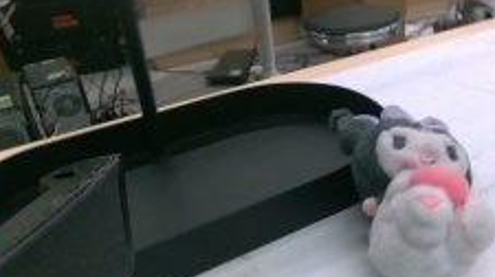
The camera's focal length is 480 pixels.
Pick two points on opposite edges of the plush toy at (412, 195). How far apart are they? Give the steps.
Real size ≈ 5.5 cm
Edges: (363, 210), (470, 178)
Apparent size = √((470 − 363)² + (210 − 178)²) = 112 px
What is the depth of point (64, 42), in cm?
251.1
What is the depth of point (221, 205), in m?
0.303
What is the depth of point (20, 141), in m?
1.342
